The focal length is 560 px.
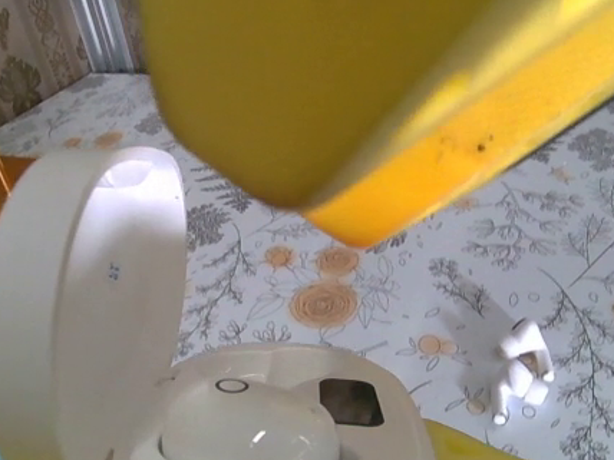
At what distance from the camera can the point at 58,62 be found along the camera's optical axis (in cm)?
70.4

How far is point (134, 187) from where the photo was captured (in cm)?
7.3

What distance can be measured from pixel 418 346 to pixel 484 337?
0.113 ft

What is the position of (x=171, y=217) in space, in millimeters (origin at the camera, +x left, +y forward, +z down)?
(22, 90, -2)

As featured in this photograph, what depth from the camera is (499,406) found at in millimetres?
252

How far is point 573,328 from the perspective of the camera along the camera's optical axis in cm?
29.3

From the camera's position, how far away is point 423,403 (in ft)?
0.861

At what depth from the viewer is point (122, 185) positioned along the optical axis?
0.069m

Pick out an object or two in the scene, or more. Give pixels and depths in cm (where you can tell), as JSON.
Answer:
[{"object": "small dark window", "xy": [352, 403]}, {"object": "white oval earbud", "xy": [253, 450], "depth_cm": 5.9}]

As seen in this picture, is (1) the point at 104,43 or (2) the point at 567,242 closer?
(2) the point at 567,242

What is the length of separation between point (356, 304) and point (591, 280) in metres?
0.132

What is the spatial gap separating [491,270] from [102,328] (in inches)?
11.93

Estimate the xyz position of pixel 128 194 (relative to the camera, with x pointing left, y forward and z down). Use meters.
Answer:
(0.023, 0.071, -0.005)

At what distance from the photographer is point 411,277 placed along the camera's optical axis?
0.338m

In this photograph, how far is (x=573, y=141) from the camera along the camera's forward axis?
45.4cm

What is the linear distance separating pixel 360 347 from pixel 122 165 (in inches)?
9.59

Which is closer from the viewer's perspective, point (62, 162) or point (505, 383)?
point (62, 162)

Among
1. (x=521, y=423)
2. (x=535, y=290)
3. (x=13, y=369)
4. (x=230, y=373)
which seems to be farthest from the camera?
(x=535, y=290)
